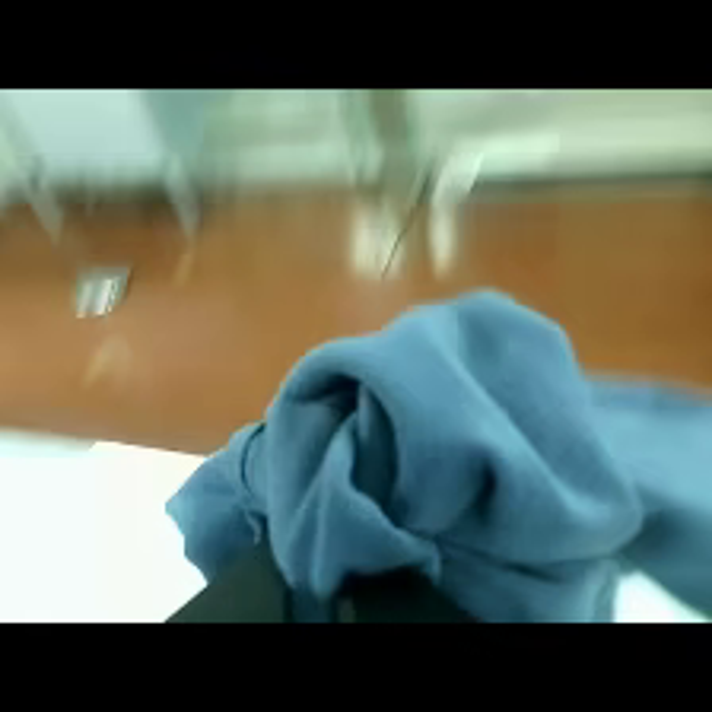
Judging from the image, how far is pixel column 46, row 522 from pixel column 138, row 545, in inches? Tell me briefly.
About 5.7 inches.
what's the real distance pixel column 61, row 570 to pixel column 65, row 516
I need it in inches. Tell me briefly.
Estimated: 3.3 inches.
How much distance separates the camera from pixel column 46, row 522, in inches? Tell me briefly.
36.1 inches or so.
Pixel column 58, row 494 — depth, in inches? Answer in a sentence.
I'd say 37.4 inches.
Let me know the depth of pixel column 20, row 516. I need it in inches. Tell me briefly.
Close to 36.8 inches.
